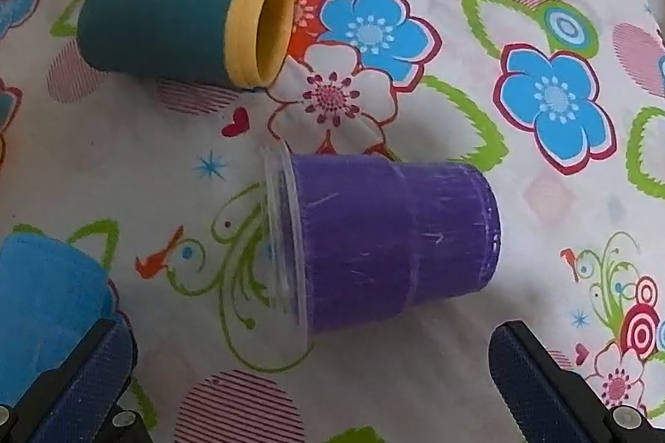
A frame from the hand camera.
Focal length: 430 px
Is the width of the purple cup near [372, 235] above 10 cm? no
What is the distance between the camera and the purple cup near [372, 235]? About 13 cm.
